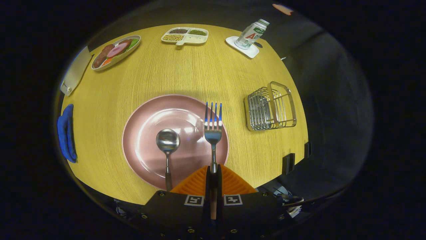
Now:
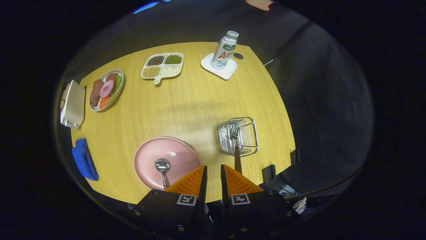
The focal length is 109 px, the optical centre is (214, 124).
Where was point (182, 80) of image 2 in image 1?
[206, 49]
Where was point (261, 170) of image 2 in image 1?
[282, 158]
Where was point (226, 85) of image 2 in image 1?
[250, 63]
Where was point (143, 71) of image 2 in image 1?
[164, 37]
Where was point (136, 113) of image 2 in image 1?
[145, 70]
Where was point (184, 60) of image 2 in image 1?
[209, 35]
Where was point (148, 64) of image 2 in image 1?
[170, 32]
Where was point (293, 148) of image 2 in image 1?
[307, 140]
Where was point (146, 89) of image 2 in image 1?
[164, 51]
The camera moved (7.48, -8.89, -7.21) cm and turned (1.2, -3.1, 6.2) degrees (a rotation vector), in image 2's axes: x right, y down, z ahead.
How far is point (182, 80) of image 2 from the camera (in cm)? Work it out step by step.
In image 1: (206, 49)
Lens distortion: too large to triangulate
Estimated depth ≈ 35.1 cm
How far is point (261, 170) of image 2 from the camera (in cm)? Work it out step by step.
In image 1: (282, 158)
Lens distortion: too large to triangulate
Estimated depth ≈ 34.8 cm
